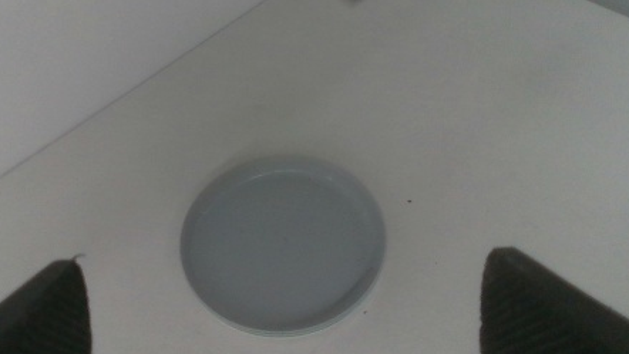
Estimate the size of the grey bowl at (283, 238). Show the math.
True size ~ 18.8 cm
Opposite edges: (181, 246), (384, 246)
Size in the image = 384 - 181 = 203 px
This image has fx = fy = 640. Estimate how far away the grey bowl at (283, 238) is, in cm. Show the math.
Depth = focal length * true size / size in the image = 640 * 18.8 / 203 = 59.3 cm
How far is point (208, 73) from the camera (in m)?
0.786
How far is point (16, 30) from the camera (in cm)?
62.6
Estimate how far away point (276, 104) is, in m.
0.734
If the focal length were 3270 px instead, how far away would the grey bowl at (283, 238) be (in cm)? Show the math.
Depth = focal length * true size / size in the image = 3270 * 18.8 / 203 = 302.8 cm
